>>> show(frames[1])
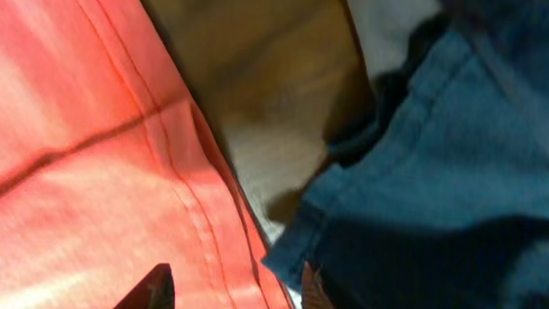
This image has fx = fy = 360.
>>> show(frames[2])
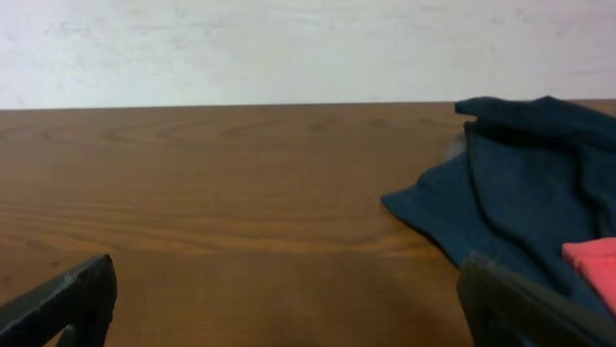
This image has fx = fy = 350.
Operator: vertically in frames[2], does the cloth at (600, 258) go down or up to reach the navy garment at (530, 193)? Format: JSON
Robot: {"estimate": "up"}
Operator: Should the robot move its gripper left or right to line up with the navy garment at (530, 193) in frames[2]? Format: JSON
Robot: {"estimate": "right"}
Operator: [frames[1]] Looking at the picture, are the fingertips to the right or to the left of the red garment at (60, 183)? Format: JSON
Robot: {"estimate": "right"}
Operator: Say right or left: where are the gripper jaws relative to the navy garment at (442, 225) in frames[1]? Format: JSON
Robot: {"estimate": "left"}
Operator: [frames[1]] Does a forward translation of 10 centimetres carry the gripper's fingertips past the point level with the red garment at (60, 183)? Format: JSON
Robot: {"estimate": true}
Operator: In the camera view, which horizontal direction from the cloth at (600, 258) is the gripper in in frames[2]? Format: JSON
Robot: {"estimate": "left"}
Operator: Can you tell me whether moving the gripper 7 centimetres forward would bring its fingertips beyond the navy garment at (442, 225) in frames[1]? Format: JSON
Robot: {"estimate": true}
